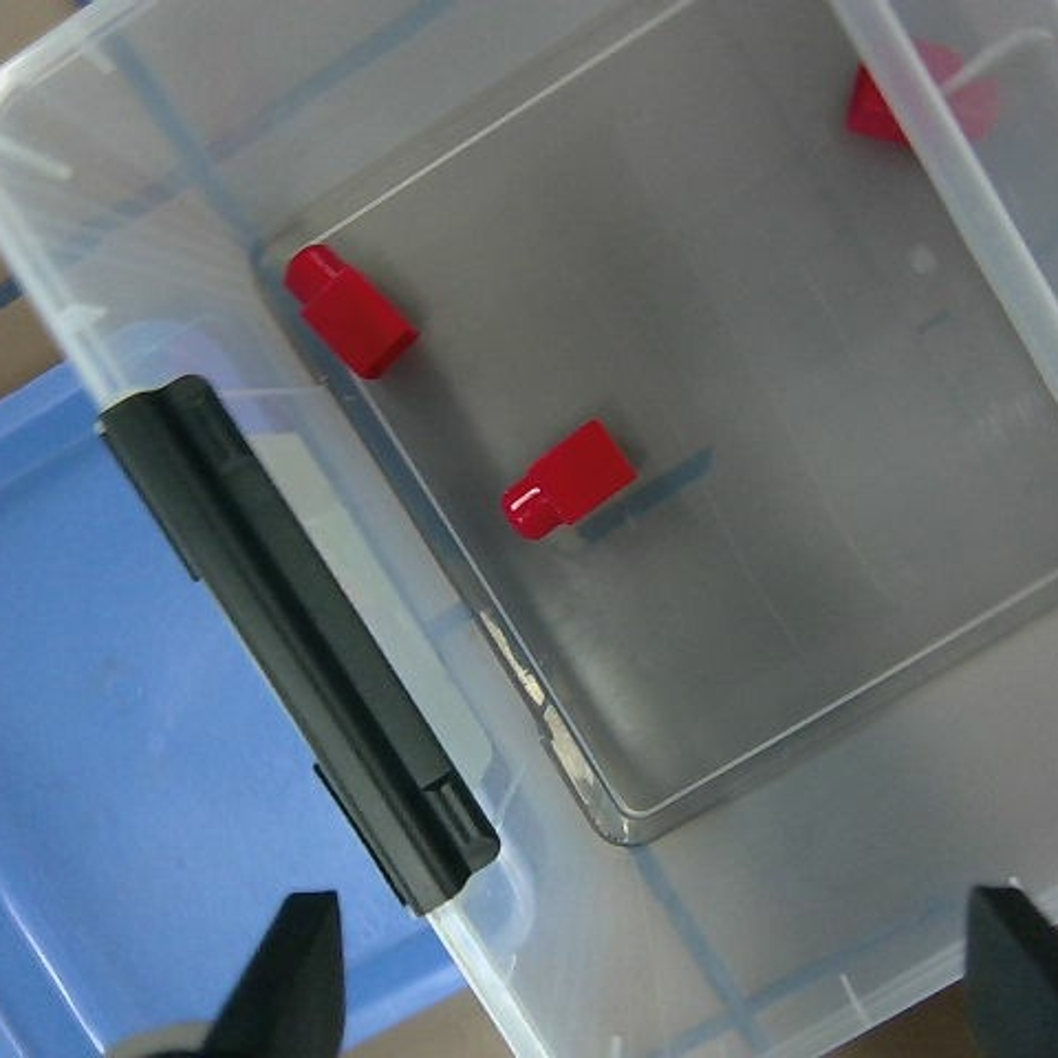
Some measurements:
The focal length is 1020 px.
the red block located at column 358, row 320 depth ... 43.6 centimeters
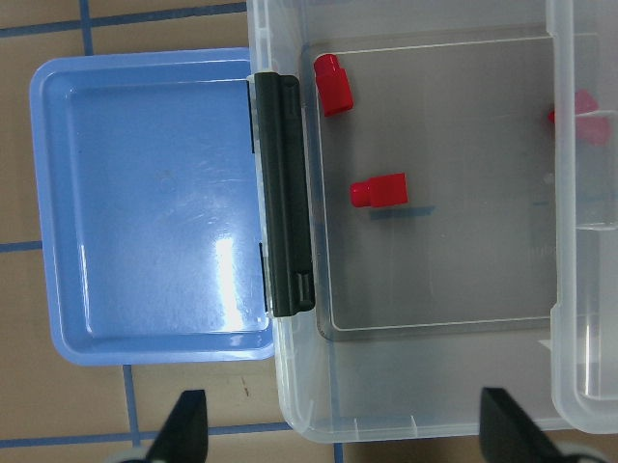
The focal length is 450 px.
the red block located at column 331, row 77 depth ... 45.5 centimeters
